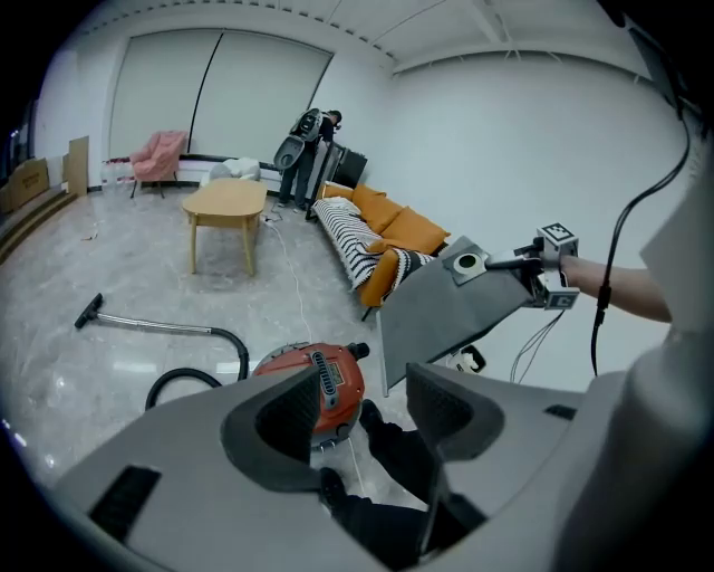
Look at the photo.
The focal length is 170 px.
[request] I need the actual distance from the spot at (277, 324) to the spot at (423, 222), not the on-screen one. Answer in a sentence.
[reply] The distance is about 1.28 m.
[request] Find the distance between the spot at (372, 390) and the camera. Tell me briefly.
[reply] 0.82 m or so.
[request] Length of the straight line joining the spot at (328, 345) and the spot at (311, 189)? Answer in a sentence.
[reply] The distance is about 2.63 m.
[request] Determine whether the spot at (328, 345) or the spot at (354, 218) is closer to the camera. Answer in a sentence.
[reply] The spot at (328, 345) is closer to the camera.
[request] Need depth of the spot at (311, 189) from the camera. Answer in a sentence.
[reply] The camera is 2.38 m from the spot at (311, 189).
